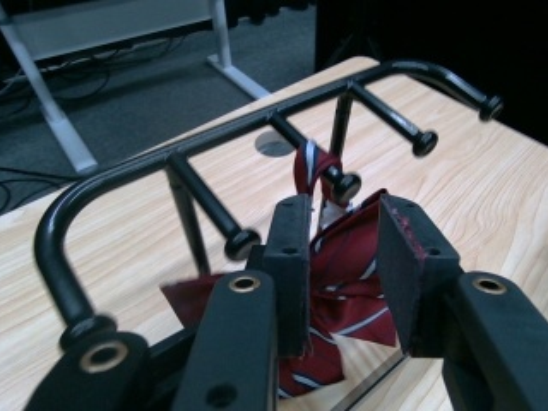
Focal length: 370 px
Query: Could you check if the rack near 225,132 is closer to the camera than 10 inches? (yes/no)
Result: yes
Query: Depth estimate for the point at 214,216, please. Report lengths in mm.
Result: Around 122 millimetres.
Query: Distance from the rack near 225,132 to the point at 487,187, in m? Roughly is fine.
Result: Just about 0.34 metres.
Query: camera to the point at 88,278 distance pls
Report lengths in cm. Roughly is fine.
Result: It's about 33 centimetres away.
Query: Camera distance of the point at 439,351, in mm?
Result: Its depth is about 78 millimetres.
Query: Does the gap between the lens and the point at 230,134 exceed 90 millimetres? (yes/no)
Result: yes
